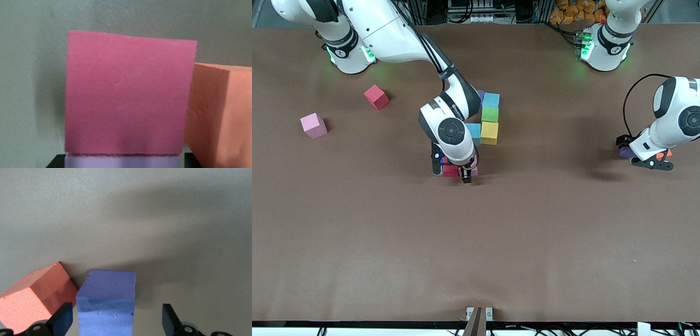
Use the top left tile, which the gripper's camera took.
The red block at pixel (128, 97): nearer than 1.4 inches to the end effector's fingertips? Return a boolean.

False

